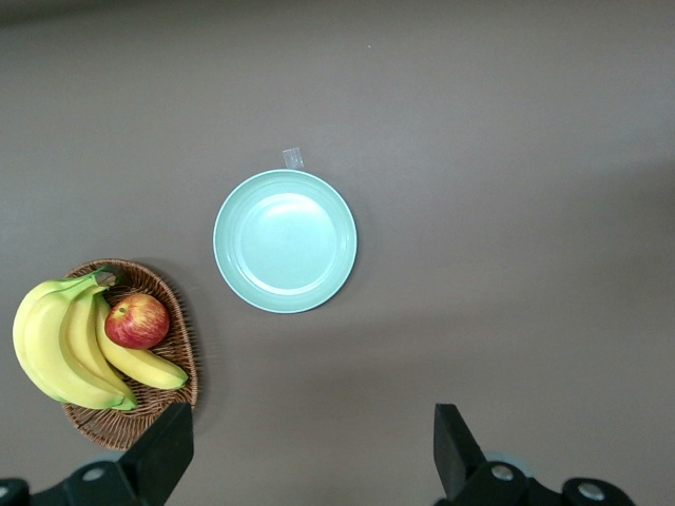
[request] Is it true that the red-yellow apple is anywhere but the right half of the image?
[reply] yes
[request] On a centred gripper, which side is a bumper pad against the red-yellow apple least needed, left or right?
[reply] right
